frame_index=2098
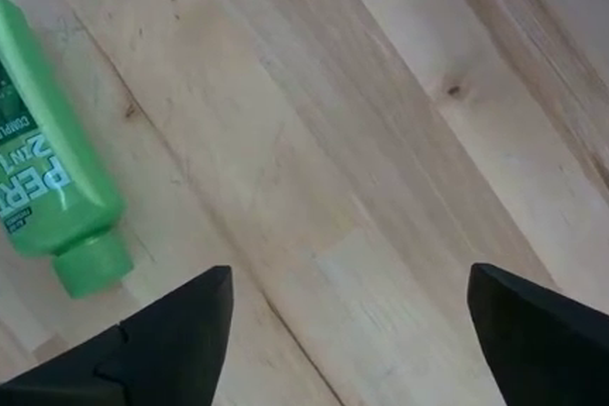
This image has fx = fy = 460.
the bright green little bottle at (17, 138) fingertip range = 0.11m
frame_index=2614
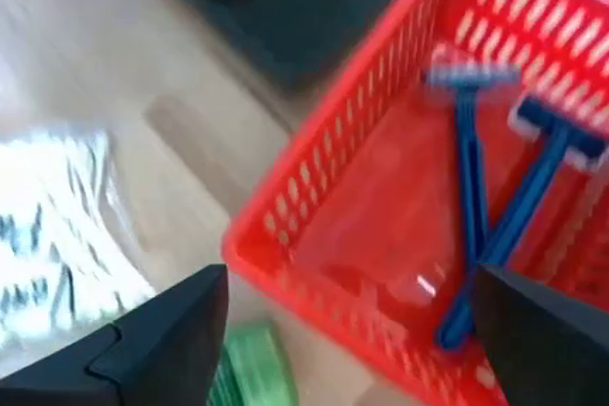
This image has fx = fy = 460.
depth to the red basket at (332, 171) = 0.19m
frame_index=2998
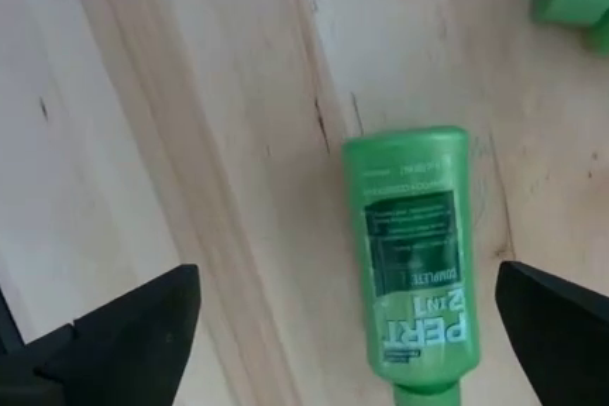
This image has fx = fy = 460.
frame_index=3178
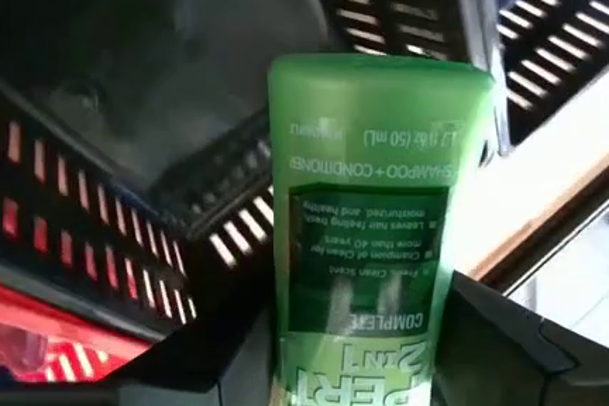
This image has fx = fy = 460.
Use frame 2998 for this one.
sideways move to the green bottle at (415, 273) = 0.02m right
